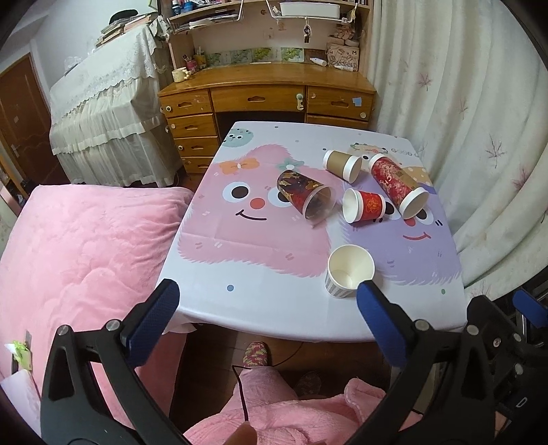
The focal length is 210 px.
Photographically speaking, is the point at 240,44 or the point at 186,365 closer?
the point at 186,365

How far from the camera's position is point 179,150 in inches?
53.63

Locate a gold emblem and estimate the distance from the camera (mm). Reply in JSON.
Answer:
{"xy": [369, 206], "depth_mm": 418}

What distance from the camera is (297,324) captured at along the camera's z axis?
342 mm

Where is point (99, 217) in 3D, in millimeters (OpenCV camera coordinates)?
(-735, 2, 699)

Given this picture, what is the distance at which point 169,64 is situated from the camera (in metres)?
1.063

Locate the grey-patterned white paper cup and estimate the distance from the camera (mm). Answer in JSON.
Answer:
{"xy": [349, 272], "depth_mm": 381}

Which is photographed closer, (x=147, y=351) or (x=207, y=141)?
(x=147, y=351)

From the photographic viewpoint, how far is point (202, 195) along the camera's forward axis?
546 mm

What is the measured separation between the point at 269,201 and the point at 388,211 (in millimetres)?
308

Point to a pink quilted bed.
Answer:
(75,253)

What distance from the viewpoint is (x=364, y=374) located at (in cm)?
75.8

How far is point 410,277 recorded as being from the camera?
0.369 metres

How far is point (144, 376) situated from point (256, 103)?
4.279 feet

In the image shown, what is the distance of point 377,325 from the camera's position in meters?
0.079

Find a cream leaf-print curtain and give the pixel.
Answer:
(473, 119)

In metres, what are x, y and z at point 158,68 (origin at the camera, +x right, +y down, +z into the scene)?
(-0.725, -0.975, 0.993)

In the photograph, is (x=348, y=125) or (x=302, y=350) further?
(x=348, y=125)

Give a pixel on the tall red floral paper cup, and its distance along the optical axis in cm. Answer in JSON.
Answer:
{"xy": [397, 183], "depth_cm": 43.8}

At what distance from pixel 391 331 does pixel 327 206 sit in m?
0.425

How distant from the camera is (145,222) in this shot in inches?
26.05

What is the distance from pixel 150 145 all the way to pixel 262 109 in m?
0.788
